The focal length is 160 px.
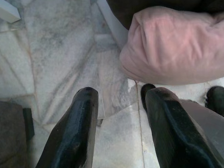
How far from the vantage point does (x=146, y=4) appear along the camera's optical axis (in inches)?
11.44

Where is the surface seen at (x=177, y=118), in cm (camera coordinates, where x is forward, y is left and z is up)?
(6.4, -2.7, -1.4)

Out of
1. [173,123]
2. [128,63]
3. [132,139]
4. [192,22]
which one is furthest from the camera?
[132,139]

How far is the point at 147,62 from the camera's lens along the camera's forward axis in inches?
13.27

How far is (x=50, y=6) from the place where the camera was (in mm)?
660

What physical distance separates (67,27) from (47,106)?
0.347 meters

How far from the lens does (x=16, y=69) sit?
67.9 centimetres

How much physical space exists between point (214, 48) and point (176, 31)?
0.279 ft

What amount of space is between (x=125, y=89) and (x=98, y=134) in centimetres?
21.7

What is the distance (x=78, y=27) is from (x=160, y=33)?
448 mm

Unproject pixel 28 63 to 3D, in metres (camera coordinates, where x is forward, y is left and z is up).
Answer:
(0.673, 0.361, 0.090)

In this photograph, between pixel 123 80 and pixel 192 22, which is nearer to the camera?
pixel 192 22

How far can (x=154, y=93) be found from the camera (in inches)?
3.60

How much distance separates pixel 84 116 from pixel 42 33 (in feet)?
2.310

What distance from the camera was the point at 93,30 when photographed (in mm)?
645

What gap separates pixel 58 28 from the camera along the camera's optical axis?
0.658 metres

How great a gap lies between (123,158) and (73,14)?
63.7 cm

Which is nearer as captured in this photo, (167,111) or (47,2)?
(167,111)

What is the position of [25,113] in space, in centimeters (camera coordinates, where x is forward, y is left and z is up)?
(62.2, 34.8, -11.8)

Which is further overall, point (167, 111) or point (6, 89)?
point (6, 89)

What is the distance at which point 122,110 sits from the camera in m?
0.638

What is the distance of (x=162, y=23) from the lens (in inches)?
11.53

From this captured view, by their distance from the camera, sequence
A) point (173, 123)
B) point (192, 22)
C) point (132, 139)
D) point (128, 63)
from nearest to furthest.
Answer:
point (173, 123) → point (192, 22) → point (128, 63) → point (132, 139)
